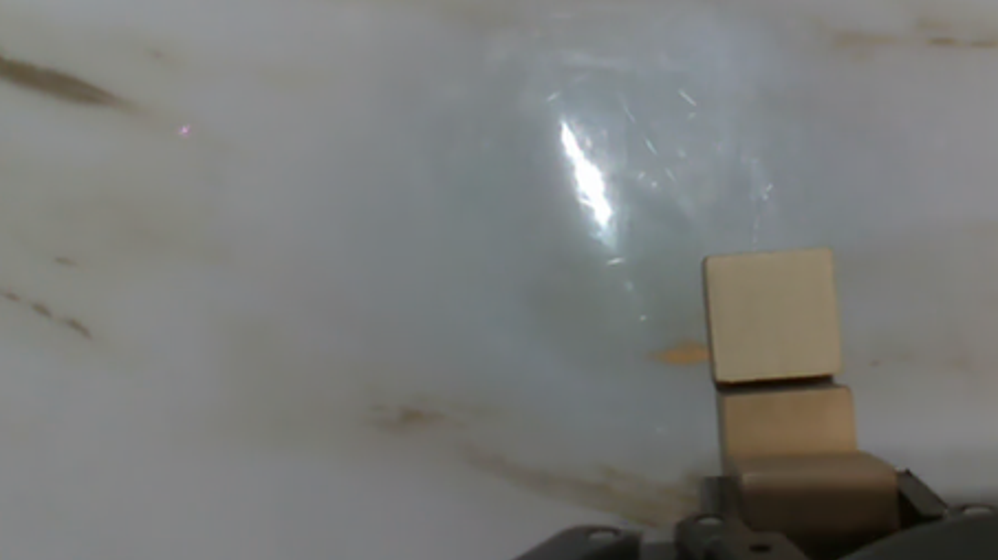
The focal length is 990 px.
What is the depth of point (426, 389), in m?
0.260
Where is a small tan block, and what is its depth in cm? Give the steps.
Pixel: (772, 298)
Edge pixels: (708, 321), (835, 311)
Apparent size = √((835 - 708)² + (321 - 311)²) = 127 px
Physical size ≈ 2.9 cm
Depth = focal length × physical size / apparent size = 990 × 2.9 / 127 = 22.6 cm
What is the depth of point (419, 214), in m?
0.263
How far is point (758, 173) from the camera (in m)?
0.261
